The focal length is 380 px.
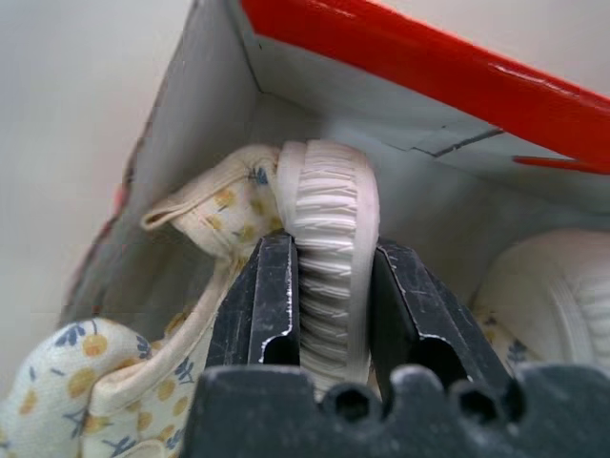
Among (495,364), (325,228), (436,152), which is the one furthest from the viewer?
(436,152)

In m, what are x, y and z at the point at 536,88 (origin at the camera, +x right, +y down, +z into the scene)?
(0.046, -0.027, 0.073)

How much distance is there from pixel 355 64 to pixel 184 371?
0.090 metres

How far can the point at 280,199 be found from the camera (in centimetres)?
8.8

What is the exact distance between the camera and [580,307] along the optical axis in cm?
8.6

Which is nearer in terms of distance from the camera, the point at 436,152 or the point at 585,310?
the point at 585,310

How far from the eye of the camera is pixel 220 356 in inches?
2.37

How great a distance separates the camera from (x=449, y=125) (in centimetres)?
9.9

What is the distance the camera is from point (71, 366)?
0.077 metres

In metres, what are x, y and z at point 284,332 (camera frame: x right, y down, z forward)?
(-0.003, 0.017, 0.061)

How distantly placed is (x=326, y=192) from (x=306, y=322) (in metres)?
0.029

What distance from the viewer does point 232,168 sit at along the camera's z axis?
3.96 inches

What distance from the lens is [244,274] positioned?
7.4 cm

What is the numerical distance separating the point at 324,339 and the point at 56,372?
0.183ft

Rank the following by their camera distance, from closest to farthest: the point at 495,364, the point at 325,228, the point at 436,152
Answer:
the point at 495,364 → the point at 325,228 → the point at 436,152

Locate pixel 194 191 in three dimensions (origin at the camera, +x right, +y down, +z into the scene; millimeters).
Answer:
(-28, -10, 100)

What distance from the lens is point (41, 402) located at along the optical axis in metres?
0.075

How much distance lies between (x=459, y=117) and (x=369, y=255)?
4.3cm

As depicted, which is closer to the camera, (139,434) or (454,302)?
(454,302)

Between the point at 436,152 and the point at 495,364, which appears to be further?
the point at 436,152

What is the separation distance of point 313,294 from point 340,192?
0.075 feet

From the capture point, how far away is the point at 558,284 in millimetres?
93
